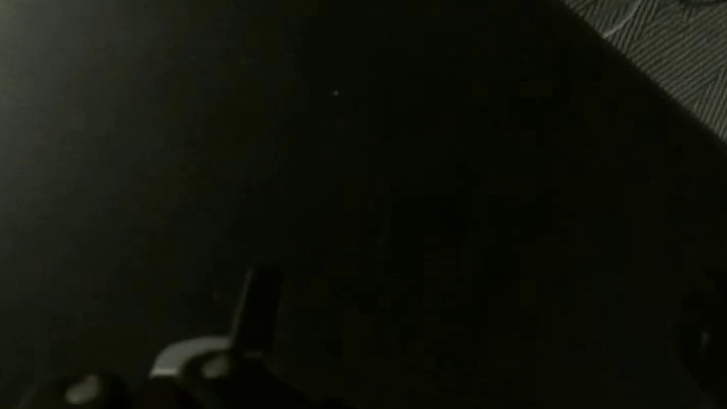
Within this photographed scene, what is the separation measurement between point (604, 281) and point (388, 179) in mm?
78

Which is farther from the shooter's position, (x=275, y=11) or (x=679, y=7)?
(x=679, y=7)

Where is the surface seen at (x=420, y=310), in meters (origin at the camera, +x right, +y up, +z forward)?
(0.018, -0.034, 0.239)

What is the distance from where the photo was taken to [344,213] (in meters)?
0.236

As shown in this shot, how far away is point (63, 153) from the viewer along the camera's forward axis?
0.750 feet

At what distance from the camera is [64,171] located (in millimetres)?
229

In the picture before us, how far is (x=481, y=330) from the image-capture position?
241mm

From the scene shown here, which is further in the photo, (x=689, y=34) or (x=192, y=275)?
(x=689, y=34)

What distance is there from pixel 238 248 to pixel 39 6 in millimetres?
97

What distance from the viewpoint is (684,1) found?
1146 millimetres

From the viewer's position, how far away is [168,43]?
23.0 cm

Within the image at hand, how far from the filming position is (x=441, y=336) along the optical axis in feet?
0.786

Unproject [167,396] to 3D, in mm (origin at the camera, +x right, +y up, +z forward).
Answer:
(-30, -30, 114)

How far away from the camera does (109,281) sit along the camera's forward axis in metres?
0.231

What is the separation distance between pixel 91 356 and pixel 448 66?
0.476 feet

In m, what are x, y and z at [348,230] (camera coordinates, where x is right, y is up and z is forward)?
(-0.005, -0.008, 0.236)

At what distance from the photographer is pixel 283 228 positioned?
235 mm

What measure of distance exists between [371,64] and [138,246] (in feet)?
0.306

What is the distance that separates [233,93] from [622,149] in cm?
12.6

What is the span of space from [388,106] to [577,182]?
6.6 centimetres

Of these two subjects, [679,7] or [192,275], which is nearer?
[192,275]
